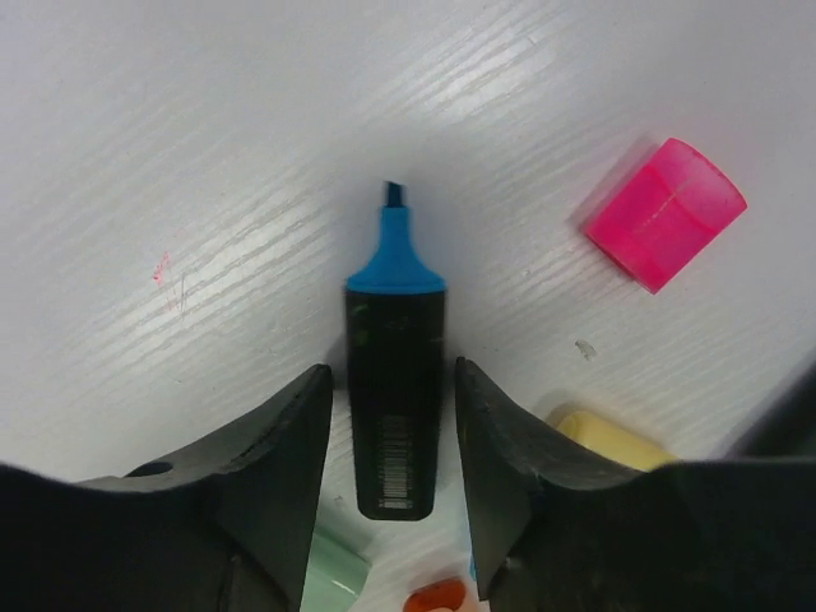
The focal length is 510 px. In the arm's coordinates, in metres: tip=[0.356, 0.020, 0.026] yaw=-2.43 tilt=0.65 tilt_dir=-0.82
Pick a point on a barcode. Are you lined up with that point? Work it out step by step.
Barcode: pixel (395, 432)
Spot straight below the gripper: (392, 375)
Error right in the image ≈ 0.001 m
Error up in the image ≈ -0.013 m
Image right, in the arm's axes = (cos(yaw), sin(yaw)) = (cos(-2.43), sin(-2.43)) = (-0.757, -0.653)
Image up, in the arm's axes = (-sin(yaw), cos(yaw)) = (0.653, -0.757)
Move = error right * image right + error up * image up = 0.001 * (-0.757, -0.653) + (-0.013) * (0.653, -0.757) = (-0.009, 0.009) m
Goal = tip + move = (0.356, 0.020) + (-0.009, 0.009) = (0.347, 0.029) m
Length of the move = sqrt((-0.009)^2 + 0.009^2) = 0.013 m
Lined up (within 0.02 m)? 0.013 < 0.02, so yes
